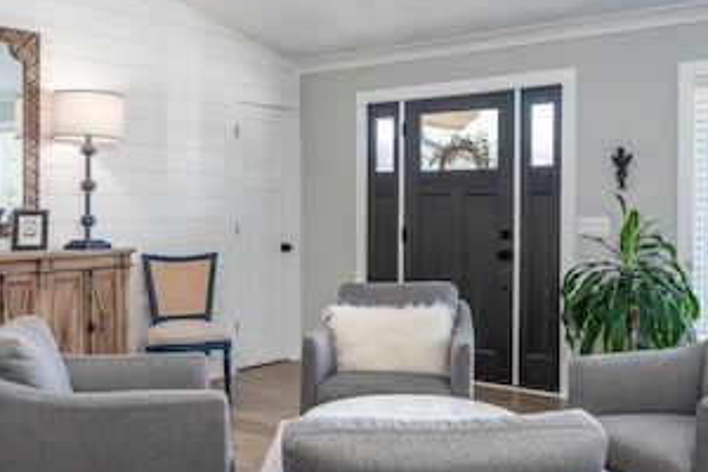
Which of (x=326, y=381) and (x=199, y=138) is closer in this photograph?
(x=326, y=381)

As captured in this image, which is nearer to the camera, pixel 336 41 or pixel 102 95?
pixel 102 95

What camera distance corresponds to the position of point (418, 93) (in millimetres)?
5737

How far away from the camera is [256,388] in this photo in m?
5.42

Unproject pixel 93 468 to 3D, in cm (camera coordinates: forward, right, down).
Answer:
(239, -77, 69)

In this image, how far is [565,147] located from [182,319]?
8.78 feet

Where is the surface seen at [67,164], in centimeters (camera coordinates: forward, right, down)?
(487, -175, -44)

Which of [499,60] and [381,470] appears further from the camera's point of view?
[499,60]

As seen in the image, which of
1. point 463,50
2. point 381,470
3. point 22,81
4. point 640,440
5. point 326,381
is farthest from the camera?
point 463,50

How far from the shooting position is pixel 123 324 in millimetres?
4708

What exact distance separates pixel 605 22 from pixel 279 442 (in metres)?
4.03

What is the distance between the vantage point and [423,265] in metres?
5.76

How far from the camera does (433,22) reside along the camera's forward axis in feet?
17.3

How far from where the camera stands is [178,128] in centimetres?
551

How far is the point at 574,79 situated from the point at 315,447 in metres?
4.01

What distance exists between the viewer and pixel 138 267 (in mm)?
5247

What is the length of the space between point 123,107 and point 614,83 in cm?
305

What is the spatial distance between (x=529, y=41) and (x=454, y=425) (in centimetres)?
401

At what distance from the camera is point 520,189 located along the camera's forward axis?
5.33 m

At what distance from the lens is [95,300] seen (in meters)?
4.57

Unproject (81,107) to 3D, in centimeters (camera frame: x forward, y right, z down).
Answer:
(460, -158, -75)

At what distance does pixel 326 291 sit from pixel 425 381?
2.58 metres

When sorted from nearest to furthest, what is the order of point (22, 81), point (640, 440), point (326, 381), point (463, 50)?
1. point (640, 440)
2. point (326, 381)
3. point (22, 81)
4. point (463, 50)
